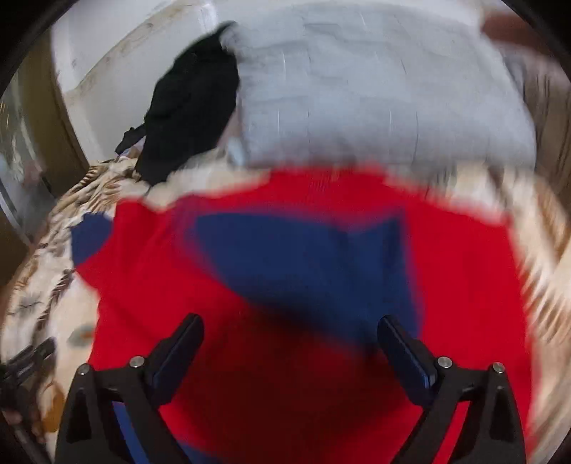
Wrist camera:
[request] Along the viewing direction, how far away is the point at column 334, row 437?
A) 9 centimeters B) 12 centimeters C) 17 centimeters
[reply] A
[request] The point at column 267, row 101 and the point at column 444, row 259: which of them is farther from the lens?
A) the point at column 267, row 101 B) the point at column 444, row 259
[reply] A
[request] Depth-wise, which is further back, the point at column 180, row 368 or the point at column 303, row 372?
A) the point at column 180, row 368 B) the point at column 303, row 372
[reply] B
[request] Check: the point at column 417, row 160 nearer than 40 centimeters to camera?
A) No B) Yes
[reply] B
